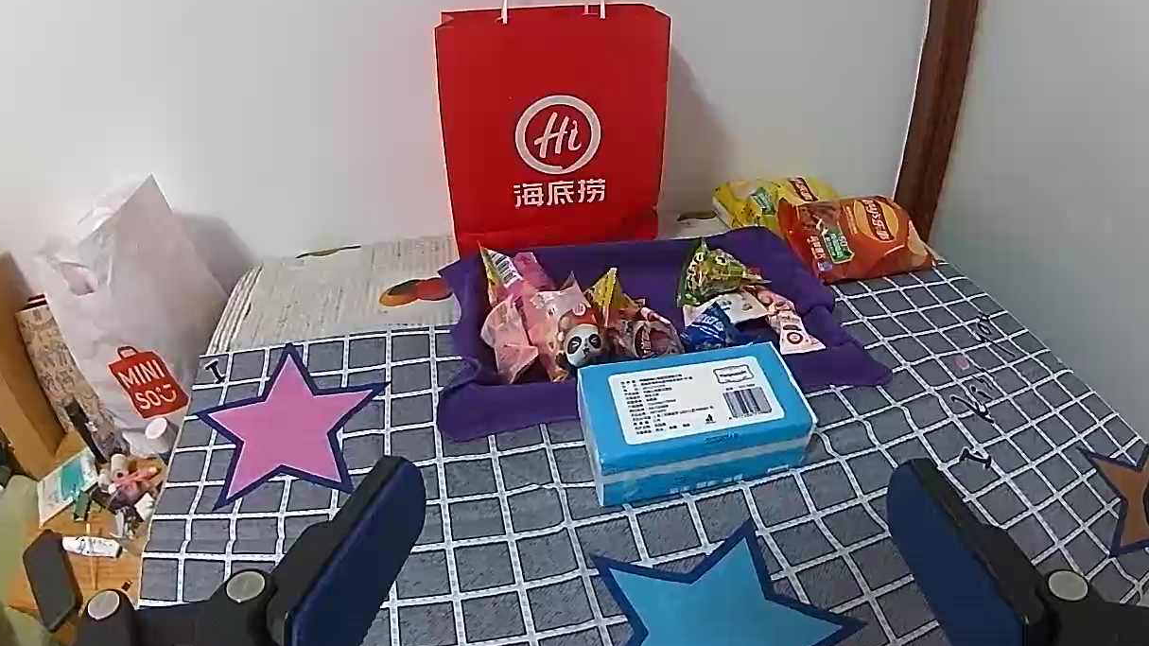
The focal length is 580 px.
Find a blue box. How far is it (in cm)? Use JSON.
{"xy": [694, 421], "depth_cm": 39.0}
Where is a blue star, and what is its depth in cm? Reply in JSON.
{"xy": [715, 638], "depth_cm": 30.8}
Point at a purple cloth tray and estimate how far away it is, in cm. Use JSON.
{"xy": [478, 404], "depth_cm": 42.8}
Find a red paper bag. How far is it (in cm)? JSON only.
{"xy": [552, 96], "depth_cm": 53.0}
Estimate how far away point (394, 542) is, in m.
0.092
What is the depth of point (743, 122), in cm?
75.4
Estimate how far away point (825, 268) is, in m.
0.626
